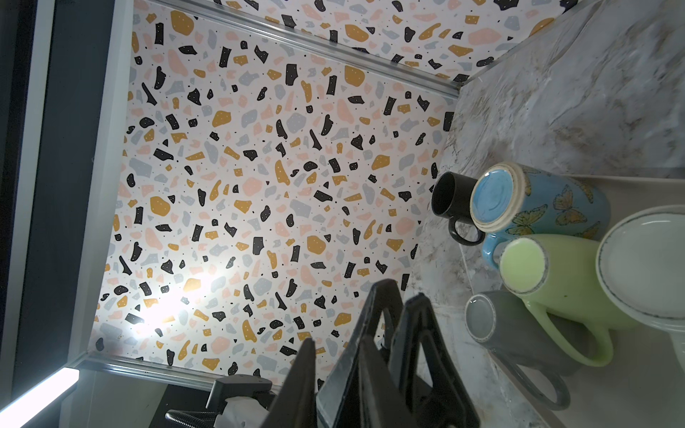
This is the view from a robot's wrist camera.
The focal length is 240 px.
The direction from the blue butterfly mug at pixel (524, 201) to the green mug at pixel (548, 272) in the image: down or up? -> Down.
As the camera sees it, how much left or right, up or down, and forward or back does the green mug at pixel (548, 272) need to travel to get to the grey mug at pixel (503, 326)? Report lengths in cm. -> Left: 1.4 cm; down: 6.3 cm; forward: 3.9 cm.
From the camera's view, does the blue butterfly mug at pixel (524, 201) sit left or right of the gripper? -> Right.
